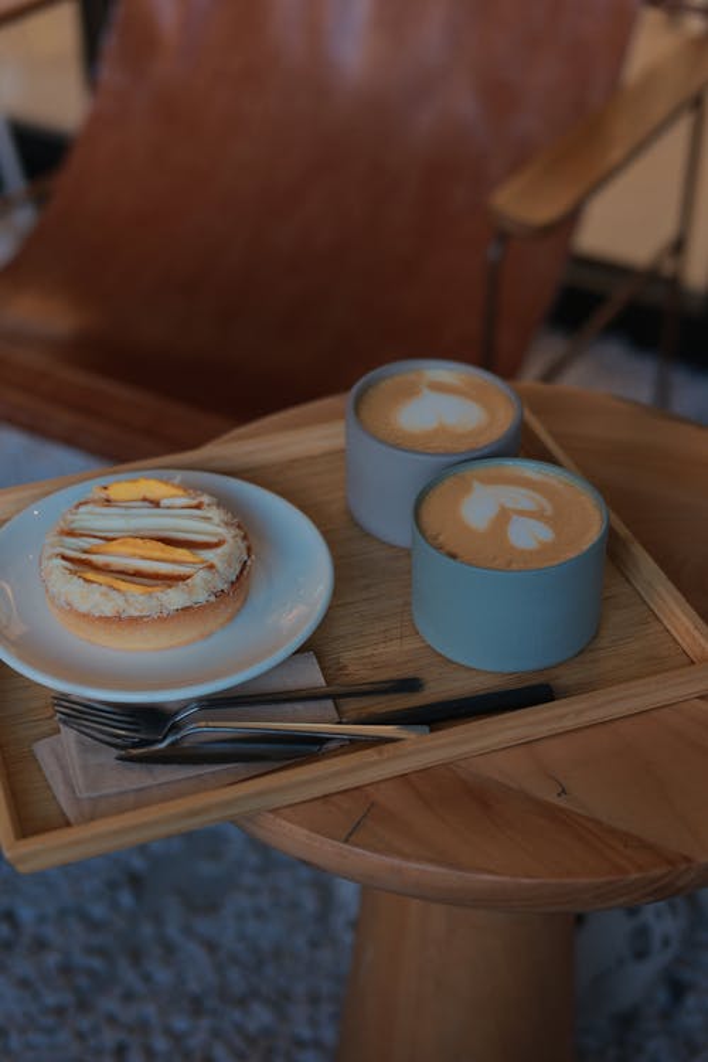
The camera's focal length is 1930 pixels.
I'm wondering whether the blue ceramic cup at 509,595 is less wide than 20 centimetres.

Yes

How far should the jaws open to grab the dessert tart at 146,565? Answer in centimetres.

9.3 centimetres

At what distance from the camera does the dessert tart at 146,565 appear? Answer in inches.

33.5 inches

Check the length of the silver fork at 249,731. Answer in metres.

0.148 metres

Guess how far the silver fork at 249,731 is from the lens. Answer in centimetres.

80.4 centimetres

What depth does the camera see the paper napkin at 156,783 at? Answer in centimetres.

79.0 centimetres

